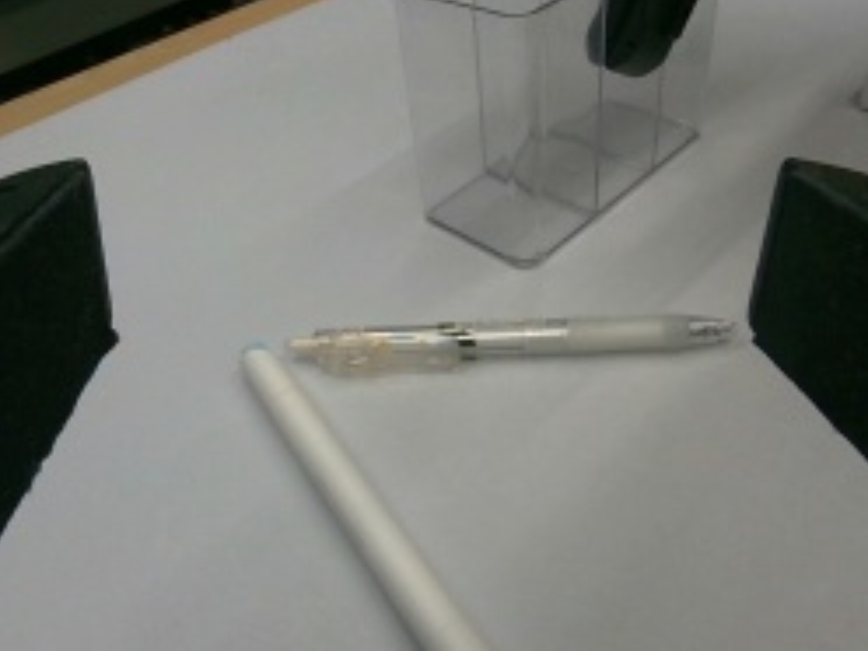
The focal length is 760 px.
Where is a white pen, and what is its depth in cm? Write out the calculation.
Pixel: (355, 351)
Edges: (292, 352), (729, 335)
Span in pixels = √((729 − 292)² + (352 − 335)²) = 437 px
Real span ≈ 14.9 cm
Depth = focal length × real span / span in pixels = 760 × 14.9 / 437 = 25.9 cm
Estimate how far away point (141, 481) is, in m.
0.24
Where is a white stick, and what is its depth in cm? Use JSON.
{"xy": [425, 607], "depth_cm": 18.6}
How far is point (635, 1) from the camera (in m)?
0.26
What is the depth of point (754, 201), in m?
0.31
